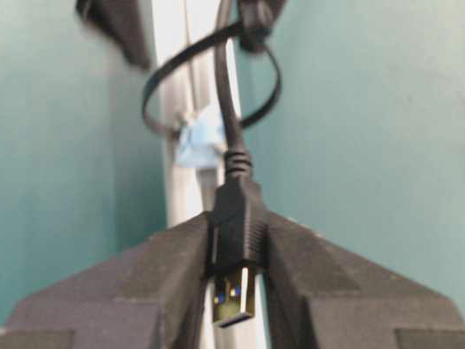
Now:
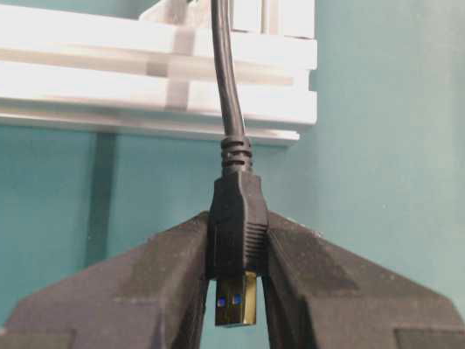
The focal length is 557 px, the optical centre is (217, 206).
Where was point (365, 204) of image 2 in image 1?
out of view
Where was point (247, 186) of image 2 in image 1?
moved
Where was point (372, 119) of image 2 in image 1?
out of view
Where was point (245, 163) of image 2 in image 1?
moved
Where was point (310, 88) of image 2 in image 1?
out of view
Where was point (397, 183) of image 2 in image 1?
out of view
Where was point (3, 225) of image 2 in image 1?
out of view
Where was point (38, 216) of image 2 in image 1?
out of view
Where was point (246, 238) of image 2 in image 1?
moved
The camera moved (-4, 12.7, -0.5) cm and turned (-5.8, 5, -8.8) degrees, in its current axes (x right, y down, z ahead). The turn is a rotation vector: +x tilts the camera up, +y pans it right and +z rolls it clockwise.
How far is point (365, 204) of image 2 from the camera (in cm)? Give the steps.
In image 1: out of view, so can't triangulate
Estimated depth ≈ 21.0 cm
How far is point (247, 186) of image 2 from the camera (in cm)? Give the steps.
In image 1: it moved, so can't triangulate
Estimated depth ≈ 14.6 cm
